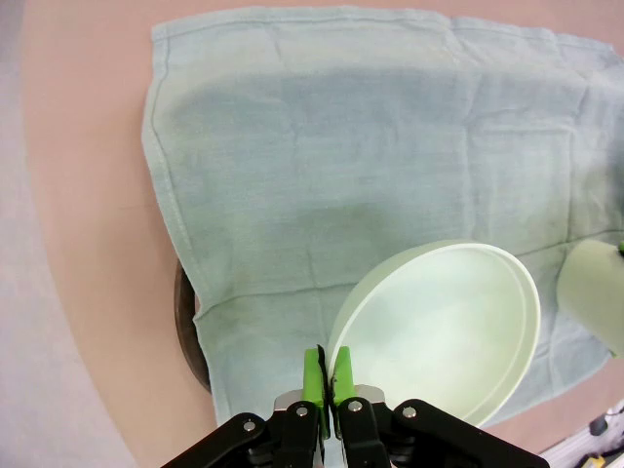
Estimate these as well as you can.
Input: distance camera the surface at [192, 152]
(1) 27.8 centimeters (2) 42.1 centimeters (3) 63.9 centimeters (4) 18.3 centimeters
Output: 4
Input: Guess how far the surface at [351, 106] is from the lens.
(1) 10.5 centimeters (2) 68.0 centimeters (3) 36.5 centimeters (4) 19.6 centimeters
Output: 4
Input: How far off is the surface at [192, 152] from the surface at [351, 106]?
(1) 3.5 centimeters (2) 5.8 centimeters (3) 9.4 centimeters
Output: 3
